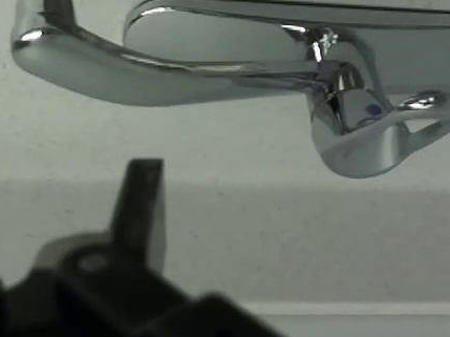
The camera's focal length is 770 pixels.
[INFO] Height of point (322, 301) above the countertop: 0.09 m.
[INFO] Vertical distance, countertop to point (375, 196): 0.00 m.
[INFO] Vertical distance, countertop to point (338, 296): 0.08 m.
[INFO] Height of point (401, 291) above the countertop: 0.08 m.
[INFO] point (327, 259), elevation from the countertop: 0.06 m.
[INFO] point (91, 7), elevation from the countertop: 0.00 m.
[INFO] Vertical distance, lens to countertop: 0.35 m.
